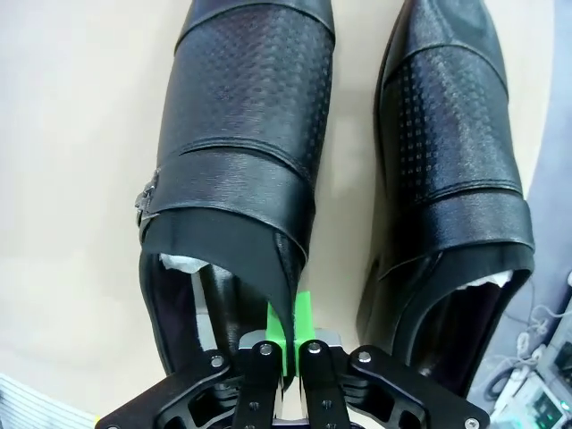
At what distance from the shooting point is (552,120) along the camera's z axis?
40.99 inches

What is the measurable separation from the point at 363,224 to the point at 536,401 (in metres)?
2.175

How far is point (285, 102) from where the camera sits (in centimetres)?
12.4

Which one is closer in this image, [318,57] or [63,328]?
[318,57]

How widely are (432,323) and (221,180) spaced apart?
15.7cm

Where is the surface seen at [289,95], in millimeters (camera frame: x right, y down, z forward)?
(1, -52, 127)

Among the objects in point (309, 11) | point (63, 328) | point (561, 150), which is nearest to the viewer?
point (309, 11)

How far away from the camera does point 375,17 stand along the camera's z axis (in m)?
0.165

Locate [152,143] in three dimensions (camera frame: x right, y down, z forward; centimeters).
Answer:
(-8.4, -4.9, 18.7)

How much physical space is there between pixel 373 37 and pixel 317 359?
0.581 feet

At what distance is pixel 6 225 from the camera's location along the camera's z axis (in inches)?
7.87

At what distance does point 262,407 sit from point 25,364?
0.349 m

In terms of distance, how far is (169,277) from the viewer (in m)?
0.128

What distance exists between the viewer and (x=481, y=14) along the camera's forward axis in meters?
0.134

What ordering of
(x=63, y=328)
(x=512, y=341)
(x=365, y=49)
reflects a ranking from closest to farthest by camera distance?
(x=365, y=49), (x=63, y=328), (x=512, y=341)

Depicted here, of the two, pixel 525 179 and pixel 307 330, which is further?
pixel 525 179

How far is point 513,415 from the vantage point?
4.771ft

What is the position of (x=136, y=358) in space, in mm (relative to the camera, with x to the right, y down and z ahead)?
(-128, 118, 240)

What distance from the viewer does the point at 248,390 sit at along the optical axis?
82 millimetres

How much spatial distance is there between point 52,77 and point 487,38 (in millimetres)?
278

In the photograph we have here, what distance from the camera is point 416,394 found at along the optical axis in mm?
79

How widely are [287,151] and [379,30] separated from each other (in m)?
0.117

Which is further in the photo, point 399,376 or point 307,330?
point 307,330
